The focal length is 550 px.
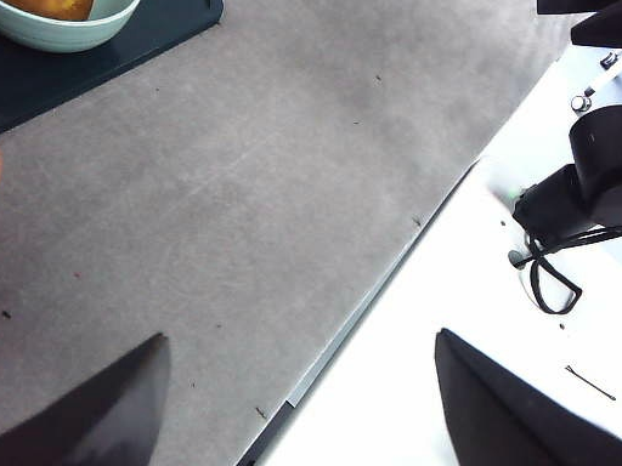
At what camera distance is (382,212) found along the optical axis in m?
0.47

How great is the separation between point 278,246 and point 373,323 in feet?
0.30

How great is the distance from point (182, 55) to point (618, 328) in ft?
1.55

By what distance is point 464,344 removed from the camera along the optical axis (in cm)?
11.4

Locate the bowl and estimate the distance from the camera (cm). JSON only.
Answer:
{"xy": [90, 30], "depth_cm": 34.8}

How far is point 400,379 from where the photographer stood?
405 mm

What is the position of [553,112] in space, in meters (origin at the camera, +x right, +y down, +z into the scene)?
(0.292, -0.146, 0.668)

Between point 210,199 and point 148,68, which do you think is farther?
point 148,68

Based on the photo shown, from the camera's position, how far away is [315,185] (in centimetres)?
45.0

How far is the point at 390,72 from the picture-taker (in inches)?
22.06

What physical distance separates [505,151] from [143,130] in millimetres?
378

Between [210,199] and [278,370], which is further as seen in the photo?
[210,199]

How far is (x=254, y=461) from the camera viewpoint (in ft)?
1.11

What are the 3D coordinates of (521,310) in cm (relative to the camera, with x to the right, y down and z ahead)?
(18.5, 6.8, 49.1)

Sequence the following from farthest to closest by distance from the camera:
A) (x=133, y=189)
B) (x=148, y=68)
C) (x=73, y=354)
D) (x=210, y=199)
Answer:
(x=148, y=68)
(x=210, y=199)
(x=133, y=189)
(x=73, y=354)

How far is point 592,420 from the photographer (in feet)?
1.55

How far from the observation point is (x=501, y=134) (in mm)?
597

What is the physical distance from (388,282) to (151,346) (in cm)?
34.3

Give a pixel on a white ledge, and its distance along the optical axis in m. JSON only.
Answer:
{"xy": [490, 324], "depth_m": 0.467}
